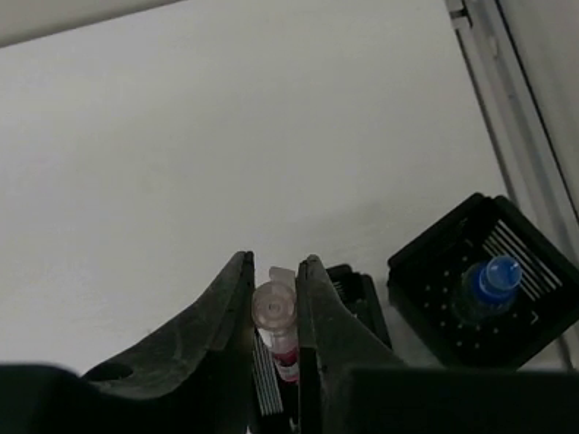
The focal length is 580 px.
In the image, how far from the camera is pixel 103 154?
0.495 meters

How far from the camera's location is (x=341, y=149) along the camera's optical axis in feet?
1.514

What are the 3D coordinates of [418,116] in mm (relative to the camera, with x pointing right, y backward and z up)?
(105, -460, 82)

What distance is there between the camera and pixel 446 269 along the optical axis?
16.52 inches

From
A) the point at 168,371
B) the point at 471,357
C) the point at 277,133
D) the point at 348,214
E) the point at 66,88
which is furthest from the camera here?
the point at 66,88

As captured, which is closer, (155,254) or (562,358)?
(562,358)

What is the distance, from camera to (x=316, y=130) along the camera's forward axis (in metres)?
0.470

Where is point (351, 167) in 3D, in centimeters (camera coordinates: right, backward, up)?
(5.0, -45.6, 4.0)

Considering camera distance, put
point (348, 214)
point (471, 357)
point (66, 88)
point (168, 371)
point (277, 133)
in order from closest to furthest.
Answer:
point (168, 371) < point (471, 357) < point (348, 214) < point (277, 133) < point (66, 88)

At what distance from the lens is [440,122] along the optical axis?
17.90 inches

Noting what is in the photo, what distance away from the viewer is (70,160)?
0.498m

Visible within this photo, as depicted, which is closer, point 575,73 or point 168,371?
point 168,371

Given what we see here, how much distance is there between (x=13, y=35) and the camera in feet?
1.774

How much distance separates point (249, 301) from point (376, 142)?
1.155ft

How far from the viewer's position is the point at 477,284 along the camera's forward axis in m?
0.314

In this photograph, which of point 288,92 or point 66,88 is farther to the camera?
point 66,88

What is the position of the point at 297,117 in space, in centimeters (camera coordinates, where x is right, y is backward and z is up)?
(0.7, -47.6, 8.3)

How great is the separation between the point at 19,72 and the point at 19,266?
0.615 ft

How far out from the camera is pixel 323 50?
490 millimetres

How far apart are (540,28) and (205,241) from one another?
1.050ft

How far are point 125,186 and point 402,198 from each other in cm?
22.9

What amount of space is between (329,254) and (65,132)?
26.1cm

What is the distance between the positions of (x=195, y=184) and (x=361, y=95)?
156mm
